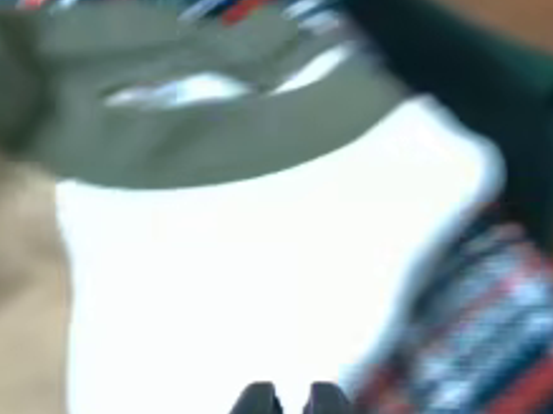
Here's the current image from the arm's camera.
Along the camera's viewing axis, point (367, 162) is 16.4 cm out.
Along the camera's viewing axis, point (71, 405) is 15.3 cm out.
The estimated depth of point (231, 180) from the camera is 16.2 cm.
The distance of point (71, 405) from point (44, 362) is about 1.0 cm.
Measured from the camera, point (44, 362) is 15.5 cm away.
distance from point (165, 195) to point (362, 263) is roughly 4.0 cm
